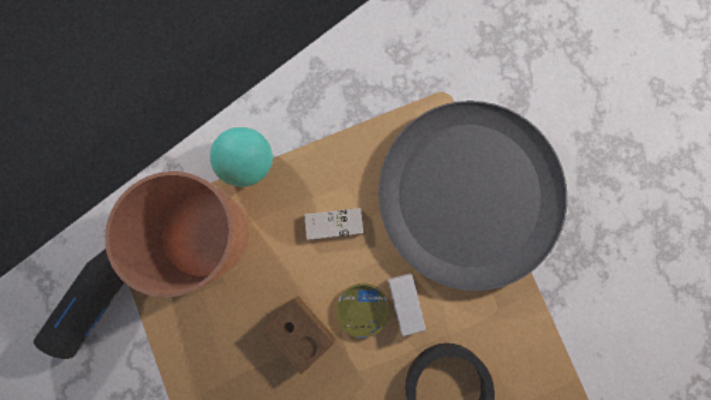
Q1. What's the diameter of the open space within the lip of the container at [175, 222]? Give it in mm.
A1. 110

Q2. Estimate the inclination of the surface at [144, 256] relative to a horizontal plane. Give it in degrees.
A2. 85

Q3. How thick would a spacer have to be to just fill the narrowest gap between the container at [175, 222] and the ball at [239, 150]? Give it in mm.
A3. 9

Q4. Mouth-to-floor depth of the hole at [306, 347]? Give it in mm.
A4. 5

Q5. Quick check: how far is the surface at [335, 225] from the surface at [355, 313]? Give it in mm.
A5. 102

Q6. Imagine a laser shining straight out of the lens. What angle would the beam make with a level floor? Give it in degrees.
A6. 85

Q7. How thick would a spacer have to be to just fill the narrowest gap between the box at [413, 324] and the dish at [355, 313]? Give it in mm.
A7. 6

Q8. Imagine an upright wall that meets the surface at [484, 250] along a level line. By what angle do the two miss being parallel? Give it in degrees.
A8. 90

